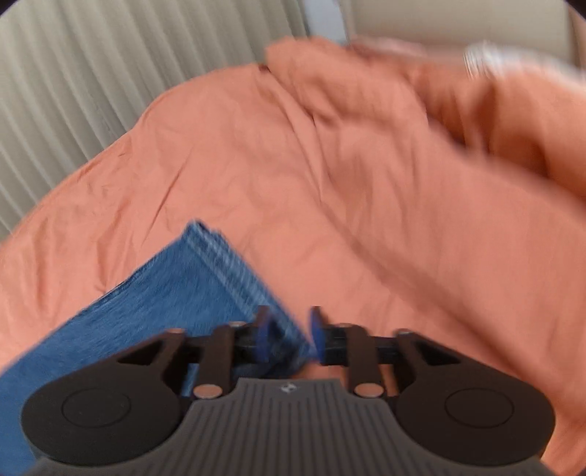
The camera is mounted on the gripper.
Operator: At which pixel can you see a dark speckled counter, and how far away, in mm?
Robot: I don't see a dark speckled counter.
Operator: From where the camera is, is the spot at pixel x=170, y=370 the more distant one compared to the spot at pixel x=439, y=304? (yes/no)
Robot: No.
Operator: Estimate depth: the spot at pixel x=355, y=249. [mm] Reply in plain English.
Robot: The camera is 205 mm from the spot at pixel x=355, y=249.
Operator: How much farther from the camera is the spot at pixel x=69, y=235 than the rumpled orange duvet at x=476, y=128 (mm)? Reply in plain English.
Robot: Just about 184 mm.
